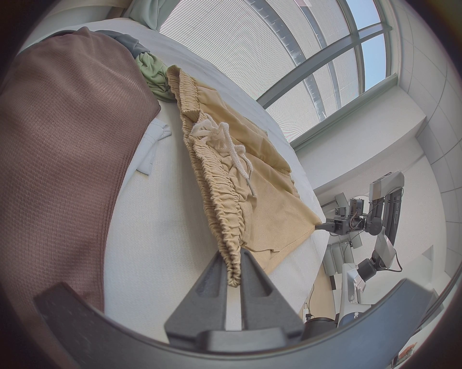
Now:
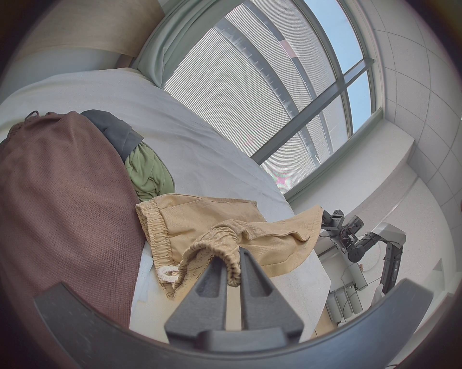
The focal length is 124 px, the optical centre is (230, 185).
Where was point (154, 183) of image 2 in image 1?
[164, 77]
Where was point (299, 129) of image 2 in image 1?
[305, 76]
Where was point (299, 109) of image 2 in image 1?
[306, 57]
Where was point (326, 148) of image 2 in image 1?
[334, 104]
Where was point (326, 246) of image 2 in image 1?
[327, 199]
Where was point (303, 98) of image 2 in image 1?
[312, 46]
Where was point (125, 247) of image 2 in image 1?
[132, 107]
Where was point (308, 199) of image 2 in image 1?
[311, 152]
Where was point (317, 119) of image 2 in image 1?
[327, 71]
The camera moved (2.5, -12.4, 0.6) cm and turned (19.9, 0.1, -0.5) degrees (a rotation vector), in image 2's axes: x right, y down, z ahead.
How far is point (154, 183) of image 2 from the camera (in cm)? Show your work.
Same point in image 1: (164, 77)
Lens distortion: too large to triangulate
Depth ≈ 21.1 cm
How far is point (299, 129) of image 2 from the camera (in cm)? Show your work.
Same point in image 1: (305, 76)
Lens distortion: too large to triangulate
Depth ≈ 129.1 cm
